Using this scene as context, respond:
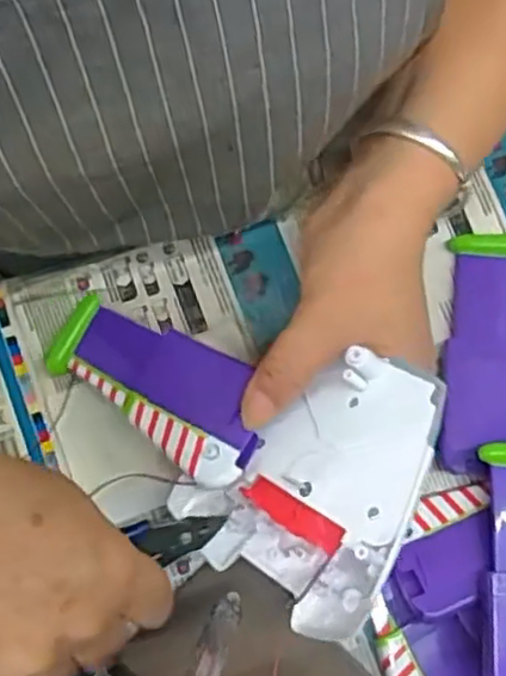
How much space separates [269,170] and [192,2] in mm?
79

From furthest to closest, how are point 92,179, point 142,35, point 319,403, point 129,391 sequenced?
1. point 129,391
2. point 319,403
3. point 92,179
4. point 142,35

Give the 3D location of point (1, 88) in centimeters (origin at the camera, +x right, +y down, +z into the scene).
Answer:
(-7.7, -7.7, 25.4)

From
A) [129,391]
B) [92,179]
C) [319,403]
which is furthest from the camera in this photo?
[129,391]

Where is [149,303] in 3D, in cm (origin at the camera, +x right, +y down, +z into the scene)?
(-5.1, -1.6, 39.4)

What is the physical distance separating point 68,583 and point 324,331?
129mm

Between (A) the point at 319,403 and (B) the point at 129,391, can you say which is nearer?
(A) the point at 319,403

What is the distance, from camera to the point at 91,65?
0.26 metres

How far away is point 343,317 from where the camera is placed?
0.30m

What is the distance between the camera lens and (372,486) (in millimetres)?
299

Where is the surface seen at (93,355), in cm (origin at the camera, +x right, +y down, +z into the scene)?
(-7.4, 0.9, 37.4)

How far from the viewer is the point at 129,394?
353 mm

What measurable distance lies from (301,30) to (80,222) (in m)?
0.12

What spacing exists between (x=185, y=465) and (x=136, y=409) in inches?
1.45

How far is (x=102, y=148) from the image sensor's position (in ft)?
0.93

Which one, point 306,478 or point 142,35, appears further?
point 306,478

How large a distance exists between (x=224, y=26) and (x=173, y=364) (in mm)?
151

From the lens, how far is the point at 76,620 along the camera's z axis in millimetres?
267

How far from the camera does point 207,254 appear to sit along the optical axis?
0.40 metres

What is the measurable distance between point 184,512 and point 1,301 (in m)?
0.15

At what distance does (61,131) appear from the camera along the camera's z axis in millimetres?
273

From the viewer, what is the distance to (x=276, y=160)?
30.9cm
